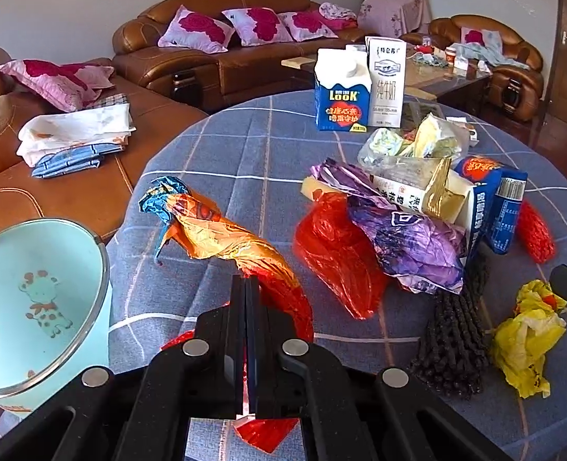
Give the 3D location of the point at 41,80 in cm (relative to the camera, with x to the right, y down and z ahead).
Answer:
(-102.4, -63.5, 97.1)

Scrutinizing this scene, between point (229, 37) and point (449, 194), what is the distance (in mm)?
2372

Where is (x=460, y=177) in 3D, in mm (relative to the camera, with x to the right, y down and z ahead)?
(131, -35, 208)

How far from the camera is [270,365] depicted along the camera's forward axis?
8.0cm

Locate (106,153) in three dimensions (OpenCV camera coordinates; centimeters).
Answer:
(-50.9, -21.9, 81.2)

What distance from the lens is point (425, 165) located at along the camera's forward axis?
21.2 centimetres

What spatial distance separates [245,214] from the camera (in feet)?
0.948

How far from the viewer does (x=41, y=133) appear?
29.44 inches

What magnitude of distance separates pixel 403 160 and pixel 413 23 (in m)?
3.989

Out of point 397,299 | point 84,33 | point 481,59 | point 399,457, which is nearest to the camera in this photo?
point 399,457

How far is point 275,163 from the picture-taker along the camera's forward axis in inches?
14.12

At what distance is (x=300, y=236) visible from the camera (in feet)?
0.763

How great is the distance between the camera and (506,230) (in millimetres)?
217

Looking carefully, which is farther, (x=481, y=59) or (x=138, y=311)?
(x=481, y=59)

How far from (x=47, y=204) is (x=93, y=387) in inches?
33.80

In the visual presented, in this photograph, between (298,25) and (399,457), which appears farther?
(298,25)

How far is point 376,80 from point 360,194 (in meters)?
0.262

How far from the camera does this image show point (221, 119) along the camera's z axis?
437 mm

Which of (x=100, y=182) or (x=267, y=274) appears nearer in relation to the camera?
(x=267, y=274)

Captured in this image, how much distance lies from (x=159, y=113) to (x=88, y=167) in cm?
37.8

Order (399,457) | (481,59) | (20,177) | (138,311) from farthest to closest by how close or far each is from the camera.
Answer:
(481,59) > (20,177) > (138,311) > (399,457)

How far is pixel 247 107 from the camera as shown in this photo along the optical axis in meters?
0.472

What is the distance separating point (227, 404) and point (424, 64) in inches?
78.64
